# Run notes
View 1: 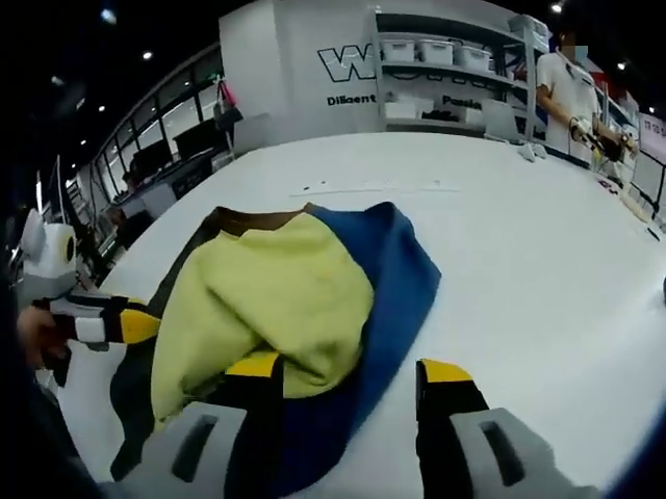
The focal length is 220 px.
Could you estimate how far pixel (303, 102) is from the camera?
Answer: Pixel (303, 102) sits 196.7cm from the camera.
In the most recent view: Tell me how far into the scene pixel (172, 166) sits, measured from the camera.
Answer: Seen from the camera, pixel (172, 166) lies at a depth of 168.1cm.
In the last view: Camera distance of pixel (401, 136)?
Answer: From where the picture was taken, pixel (401, 136) is about 68.9cm away.
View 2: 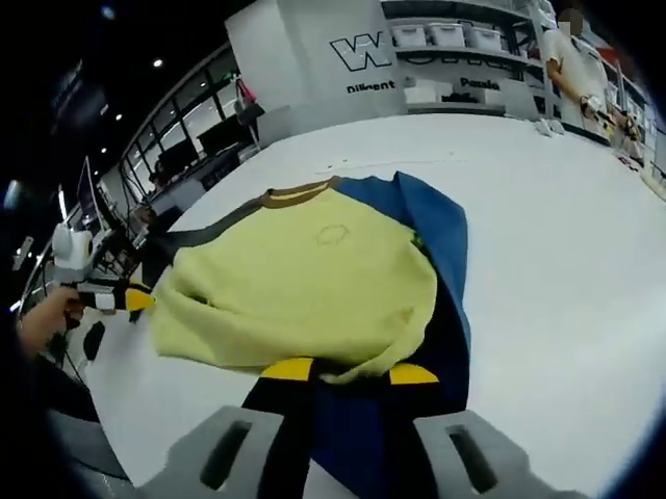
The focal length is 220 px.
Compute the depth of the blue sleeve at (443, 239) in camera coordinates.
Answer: Measured from the camera, the blue sleeve at (443, 239) is 16.0cm away.
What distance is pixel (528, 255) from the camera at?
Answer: The camera is separated from pixel (528, 255) by 14.6cm.
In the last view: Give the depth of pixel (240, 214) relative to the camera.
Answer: The camera depth at pixel (240, 214) is 33.6cm.
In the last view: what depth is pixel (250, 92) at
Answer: The distance from the camera to pixel (250, 92) is 175.3cm.
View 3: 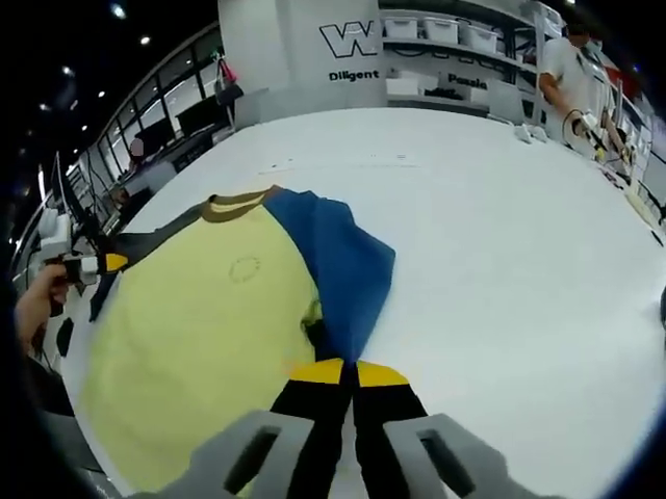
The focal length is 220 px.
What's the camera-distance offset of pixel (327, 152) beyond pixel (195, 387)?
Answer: Along the optical axis, pixel (327, 152) lies beyond pixel (195, 387) by 26.7cm.
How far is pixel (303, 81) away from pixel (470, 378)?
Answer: The actual distance between pixel (303, 81) and pixel (470, 378) is close to 270.6cm.
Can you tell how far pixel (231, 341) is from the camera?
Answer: The image puts pixel (231, 341) at a depth of 14.4cm.
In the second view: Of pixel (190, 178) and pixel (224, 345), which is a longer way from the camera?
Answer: In terms of distance to the camera, between pixel (190, 178) and pixel (224, 345) the larger belongs to pixel (190, 178).
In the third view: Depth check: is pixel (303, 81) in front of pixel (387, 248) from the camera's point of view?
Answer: No
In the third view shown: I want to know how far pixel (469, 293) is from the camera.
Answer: The distance between the lens and pixel (469, 293) is 15.3cm.
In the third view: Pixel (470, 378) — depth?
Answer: The distance from the camera to pixel (470, 378) is 11.0cm.
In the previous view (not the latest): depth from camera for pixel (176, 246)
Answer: Pixel (176, 246) has a depth from the camera of 28.9cm.
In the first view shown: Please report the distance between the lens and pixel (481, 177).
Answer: From the lens, pixel (481, 177) is about 35.6cm away.
